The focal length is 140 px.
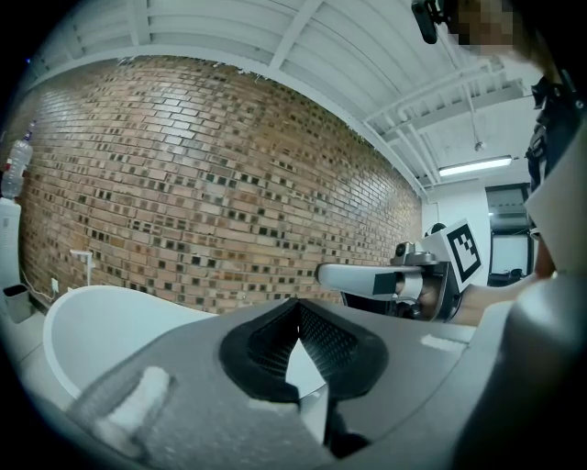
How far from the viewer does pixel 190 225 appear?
656 mm

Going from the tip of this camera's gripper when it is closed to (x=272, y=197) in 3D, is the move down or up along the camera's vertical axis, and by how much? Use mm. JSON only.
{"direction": "up", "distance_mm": 272}

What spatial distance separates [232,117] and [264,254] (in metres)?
0.97

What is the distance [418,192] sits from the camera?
7.344ft

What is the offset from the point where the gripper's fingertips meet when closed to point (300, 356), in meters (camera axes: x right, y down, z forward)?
(0.014, 0.594, 0.459)

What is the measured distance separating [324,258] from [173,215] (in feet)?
3.45

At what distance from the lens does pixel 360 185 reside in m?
1.31

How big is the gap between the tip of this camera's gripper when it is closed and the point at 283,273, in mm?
841

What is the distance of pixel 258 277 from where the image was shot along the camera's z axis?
2.733 feet

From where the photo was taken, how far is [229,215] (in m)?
0.76

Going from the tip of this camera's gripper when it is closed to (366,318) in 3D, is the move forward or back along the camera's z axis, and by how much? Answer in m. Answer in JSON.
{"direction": "back", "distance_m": 0.039}

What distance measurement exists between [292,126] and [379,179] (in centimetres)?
120.4

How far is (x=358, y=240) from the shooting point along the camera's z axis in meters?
1.27

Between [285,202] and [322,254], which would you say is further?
[322,254]

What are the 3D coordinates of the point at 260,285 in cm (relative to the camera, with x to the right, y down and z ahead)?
(-22.6, 34.6, 83.9)

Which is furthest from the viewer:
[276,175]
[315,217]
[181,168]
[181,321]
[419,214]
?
[419,214]

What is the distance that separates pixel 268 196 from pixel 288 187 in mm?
164

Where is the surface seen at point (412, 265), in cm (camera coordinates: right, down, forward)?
(12.5, 3.7, 12.2)

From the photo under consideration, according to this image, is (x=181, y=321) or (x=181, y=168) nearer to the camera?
(x=181, y=321)

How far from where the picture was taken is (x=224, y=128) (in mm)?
723

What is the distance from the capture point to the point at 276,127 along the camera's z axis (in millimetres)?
893

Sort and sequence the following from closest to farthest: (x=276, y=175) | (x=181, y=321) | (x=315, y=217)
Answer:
(x=181, y=321) → (x=276, y=175) → (x=315, y=217)

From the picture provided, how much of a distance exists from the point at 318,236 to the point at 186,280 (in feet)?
3.03

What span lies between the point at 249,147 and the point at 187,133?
417mm

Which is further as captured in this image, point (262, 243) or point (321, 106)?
point (321, 106)

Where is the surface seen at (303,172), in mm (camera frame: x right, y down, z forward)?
(52, -445, 993)

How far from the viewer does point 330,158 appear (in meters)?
1.13
